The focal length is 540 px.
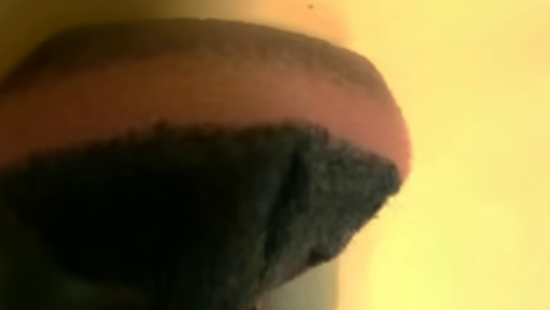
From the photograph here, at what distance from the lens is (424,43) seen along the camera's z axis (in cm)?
8.9

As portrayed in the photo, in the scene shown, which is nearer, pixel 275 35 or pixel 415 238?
pixel 275 35

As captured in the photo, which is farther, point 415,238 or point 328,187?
point 415,238

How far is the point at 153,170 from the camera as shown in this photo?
6.6 centimetres

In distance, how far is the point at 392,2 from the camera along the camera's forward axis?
0.274ft

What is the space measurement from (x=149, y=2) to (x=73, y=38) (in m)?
0.01

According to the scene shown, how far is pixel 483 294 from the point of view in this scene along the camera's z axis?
0.12 meters

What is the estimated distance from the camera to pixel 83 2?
0.07 m

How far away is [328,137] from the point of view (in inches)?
2.88

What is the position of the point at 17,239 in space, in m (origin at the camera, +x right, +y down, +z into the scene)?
(-0.038, 0.013, 0.076)

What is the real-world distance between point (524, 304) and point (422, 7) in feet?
0.24

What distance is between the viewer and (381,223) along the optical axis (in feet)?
0.33

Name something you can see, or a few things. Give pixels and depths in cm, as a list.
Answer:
- sponge [191, 144]: 6.6 cm

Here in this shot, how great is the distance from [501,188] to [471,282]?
0.070 feet

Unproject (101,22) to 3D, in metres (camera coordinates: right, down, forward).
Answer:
(-0.024, -0.018, 0.070)

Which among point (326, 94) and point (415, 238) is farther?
point (415, 238)

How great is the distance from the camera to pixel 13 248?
0.251 feet

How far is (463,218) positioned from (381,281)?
2.0cm
